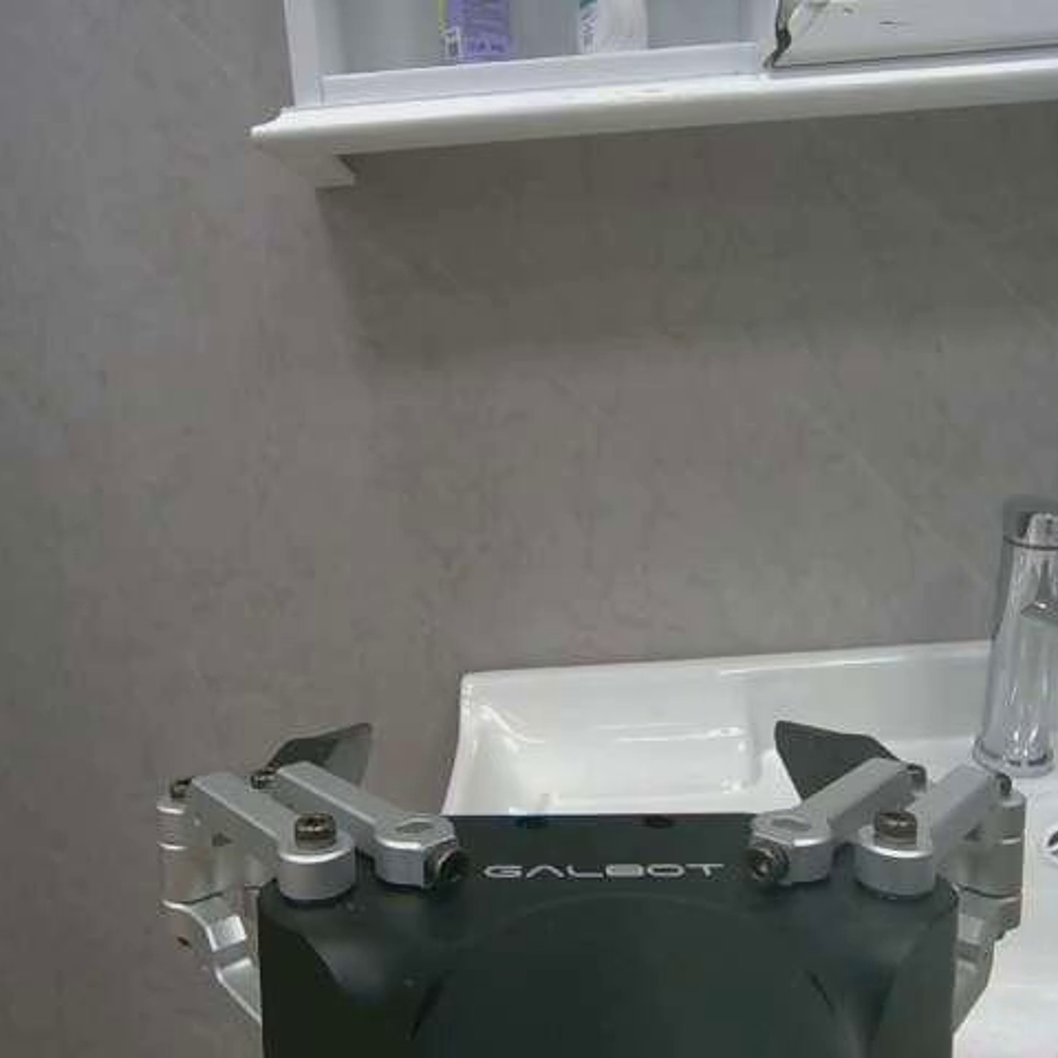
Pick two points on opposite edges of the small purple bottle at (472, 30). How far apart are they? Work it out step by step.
Real size: about 4.1 cm
Edges: (441, 32), (509, 28)
Apparent size = sqrt((509 - 441)^2 + (32 - 28)^2) = 68 px
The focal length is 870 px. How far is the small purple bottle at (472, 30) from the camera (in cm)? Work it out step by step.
Distance from the camera = focal length * real size / apparent size = 870 * 4.1 / 68 = 52.5 cm
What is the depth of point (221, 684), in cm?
68.5
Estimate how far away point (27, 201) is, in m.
0.61
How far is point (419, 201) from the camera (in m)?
0.60
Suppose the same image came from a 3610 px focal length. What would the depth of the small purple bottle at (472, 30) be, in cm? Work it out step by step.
Distance from the camera = focal length * real size / apparent size = 3610 * 4.1 / 68 = 217.7 cm
